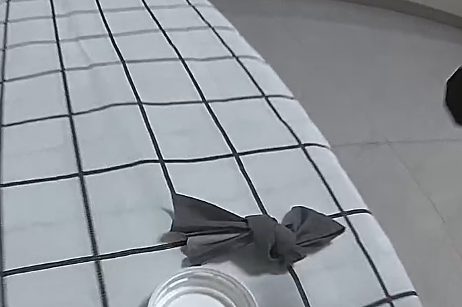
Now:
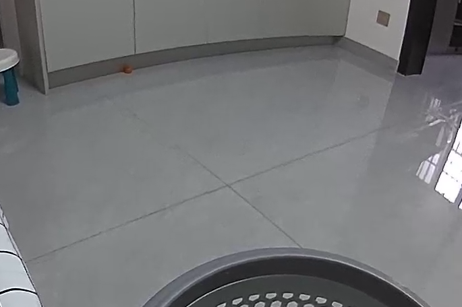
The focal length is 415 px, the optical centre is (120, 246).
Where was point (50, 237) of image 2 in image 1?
hidden
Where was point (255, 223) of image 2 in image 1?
[412, 192]
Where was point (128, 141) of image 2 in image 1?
[289, 64]
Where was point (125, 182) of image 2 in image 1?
hidden
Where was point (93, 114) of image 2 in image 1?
[251, 26]
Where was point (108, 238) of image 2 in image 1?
hidden
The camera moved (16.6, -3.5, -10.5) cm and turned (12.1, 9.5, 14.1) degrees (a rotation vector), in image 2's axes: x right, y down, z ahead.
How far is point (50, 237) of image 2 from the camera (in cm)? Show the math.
Same point in image 1: hidden, so can't triangulate
Estimated depth ≈ 101.4 cm
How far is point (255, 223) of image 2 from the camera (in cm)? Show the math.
Same point in image 1: (412, 192)
Lens distortion: too large to triangulate
Estimated depth ≈ 101.0 cm
